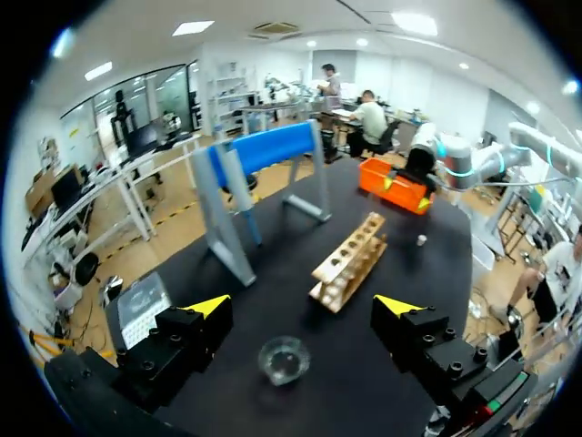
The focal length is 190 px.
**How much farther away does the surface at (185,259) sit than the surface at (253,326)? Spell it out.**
ten centimetres

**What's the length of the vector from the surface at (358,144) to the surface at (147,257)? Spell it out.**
two hundred eighty-seven centimetres

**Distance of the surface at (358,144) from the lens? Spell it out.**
two hundred forty-eight centimetres

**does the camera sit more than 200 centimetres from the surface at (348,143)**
yes

